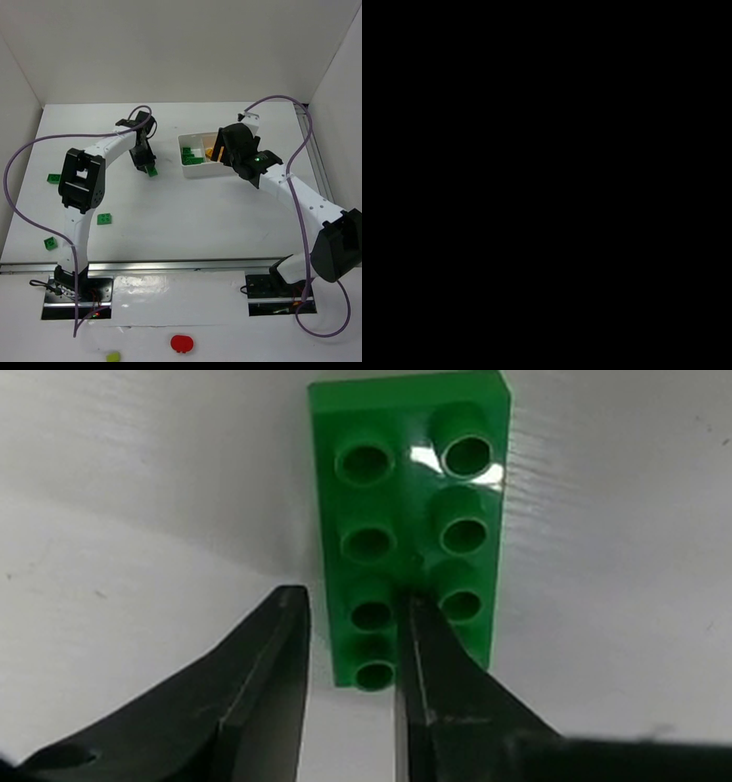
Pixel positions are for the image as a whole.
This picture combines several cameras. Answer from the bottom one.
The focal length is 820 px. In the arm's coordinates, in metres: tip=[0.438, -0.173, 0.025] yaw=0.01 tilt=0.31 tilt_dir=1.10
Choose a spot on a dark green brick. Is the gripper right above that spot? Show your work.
Dark green brick: pixel (414, 511)
Where the gripper would land: (338, 606)
Error right in the picture ≈ 0.013 m
Error up in the picture ≈ 0.020 m
Picture right, in the arm's axes = (cos(yaw), sin(yaw)) = (cos(0.01), sin(0.01)) = (1.000, 0.010)
Picture up, in the arm's axes = (-sin(yaw), cos(yaw)) = (-0.010, 1.000)
Move = error right × picture right + error up × picture up = 0.013 × (1.000, 0.010) + 0.020 × (-0.010, 1.000) = (0.013, 0.020) m
New position = tip + move = (0.438, -0.173) + (0.013, 0.020) = (0.451, -0.153) m
Distance to move = √(0.013² + 0.020²) = 0.024 m
Lined up (within 0.02 m)? 0.024 ≥ 0.02, so no
